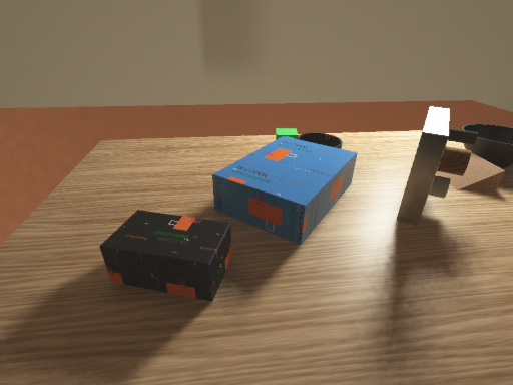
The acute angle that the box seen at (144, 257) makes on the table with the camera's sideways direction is 12 deg.
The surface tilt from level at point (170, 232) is 0 deg.
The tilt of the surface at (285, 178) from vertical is 90 deg.
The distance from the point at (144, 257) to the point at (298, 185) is 0.19 m.
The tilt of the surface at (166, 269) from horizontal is 90 deg.
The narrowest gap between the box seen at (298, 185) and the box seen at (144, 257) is 0.06 m.
